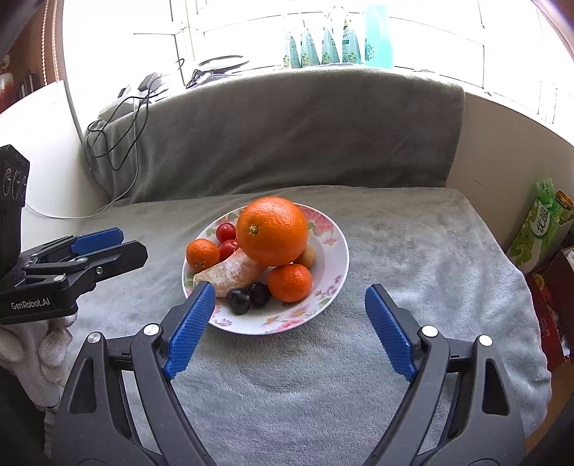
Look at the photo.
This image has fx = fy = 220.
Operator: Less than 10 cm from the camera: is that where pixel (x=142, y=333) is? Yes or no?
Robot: Yes.
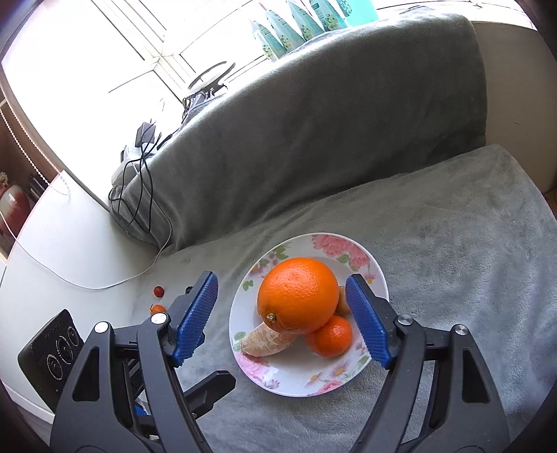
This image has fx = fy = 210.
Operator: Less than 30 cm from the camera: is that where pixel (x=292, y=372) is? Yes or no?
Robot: Yes.
